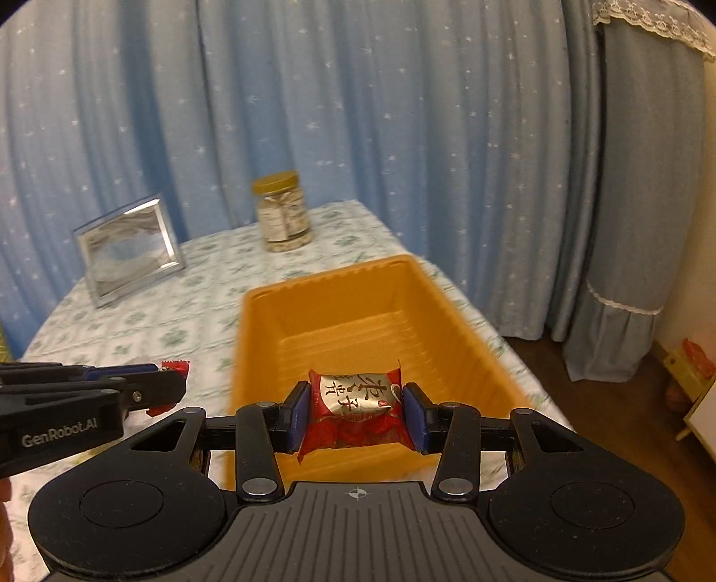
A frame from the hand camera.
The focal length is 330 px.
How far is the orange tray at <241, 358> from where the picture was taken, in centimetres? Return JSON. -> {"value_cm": 29.8}
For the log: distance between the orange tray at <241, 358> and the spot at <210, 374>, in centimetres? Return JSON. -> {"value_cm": 11.1}
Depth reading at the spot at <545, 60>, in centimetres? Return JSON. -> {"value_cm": 74.7}
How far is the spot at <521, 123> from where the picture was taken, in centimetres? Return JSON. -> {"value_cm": 92.6}
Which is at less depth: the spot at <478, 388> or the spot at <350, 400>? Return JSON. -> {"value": "spot at <350, 400>"}
